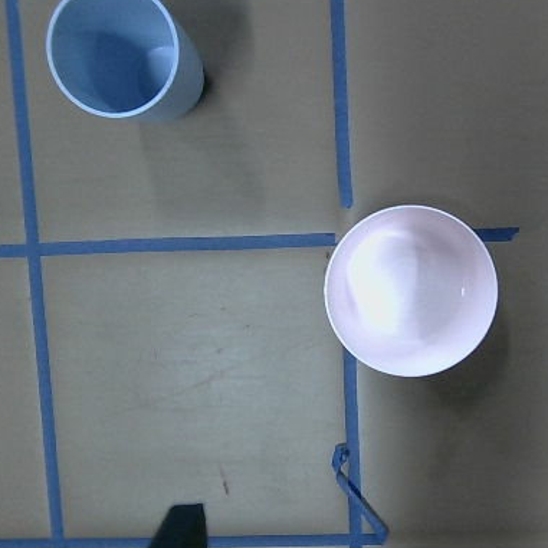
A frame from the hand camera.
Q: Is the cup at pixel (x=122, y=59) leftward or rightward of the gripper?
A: Left.
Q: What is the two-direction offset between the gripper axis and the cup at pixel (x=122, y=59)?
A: 0.181 metres left, 0.172 metres up.
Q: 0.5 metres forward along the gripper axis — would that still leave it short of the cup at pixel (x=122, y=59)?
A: No.
